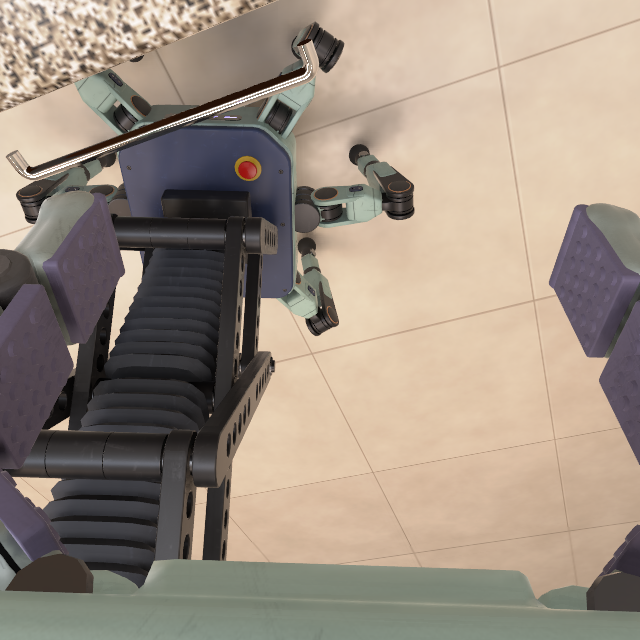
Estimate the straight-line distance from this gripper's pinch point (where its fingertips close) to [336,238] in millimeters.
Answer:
1334

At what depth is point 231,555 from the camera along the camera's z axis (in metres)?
2.590

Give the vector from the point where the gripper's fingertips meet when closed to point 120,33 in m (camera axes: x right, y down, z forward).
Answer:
(-0.112, -0.135, 0.172)

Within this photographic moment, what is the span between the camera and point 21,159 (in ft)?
2.175

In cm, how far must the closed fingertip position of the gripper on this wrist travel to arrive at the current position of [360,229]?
132.1

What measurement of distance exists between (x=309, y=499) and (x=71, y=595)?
2320mm

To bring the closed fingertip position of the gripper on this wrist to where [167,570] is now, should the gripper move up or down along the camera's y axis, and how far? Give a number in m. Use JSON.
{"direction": "down", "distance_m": 0.045}

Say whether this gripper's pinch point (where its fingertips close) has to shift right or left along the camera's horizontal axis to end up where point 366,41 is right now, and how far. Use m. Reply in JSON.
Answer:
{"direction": "right", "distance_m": 0.089}

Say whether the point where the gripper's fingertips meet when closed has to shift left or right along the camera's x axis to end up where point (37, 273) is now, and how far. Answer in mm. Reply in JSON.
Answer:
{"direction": "left", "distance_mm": 59}

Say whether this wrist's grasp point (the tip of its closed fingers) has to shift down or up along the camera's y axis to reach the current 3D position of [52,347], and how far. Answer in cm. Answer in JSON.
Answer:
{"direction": "down", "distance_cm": 2.5}

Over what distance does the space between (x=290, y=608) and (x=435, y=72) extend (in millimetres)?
1279

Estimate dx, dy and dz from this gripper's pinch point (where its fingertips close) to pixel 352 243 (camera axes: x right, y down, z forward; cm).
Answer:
(7.9, -17.5, 132.9)

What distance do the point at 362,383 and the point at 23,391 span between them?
1.734m

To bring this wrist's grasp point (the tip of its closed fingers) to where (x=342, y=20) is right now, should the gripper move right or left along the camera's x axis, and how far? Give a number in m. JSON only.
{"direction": "right", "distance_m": 0.040}

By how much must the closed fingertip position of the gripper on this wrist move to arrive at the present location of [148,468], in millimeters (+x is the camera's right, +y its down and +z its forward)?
(-158, 153, 378)

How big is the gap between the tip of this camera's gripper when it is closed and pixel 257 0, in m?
0.222

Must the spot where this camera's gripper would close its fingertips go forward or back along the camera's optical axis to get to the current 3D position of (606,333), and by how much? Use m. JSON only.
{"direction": "back", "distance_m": 0.020}

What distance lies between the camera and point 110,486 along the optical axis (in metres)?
0.607

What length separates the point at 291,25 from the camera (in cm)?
113.4

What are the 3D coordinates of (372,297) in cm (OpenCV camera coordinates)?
(14.5, -6.2, 158.3)
